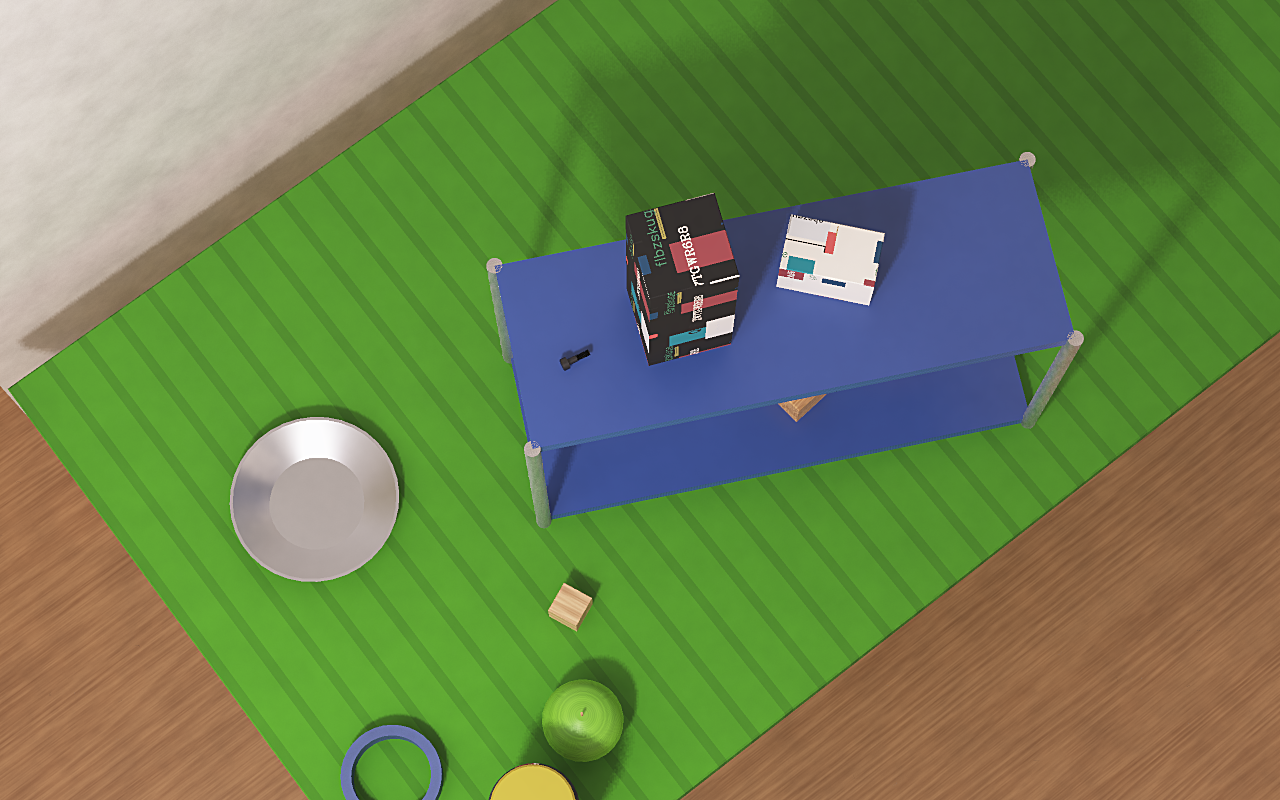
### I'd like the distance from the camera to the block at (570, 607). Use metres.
Approx. 2.44m.

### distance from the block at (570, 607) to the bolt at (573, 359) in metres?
Approx. 0.31m.

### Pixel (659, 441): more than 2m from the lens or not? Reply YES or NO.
YES.

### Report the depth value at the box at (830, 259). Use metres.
Approx. 2.21m.

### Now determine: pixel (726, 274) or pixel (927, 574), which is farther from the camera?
Pixel (927, 574).

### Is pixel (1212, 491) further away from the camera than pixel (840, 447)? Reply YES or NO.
YES.

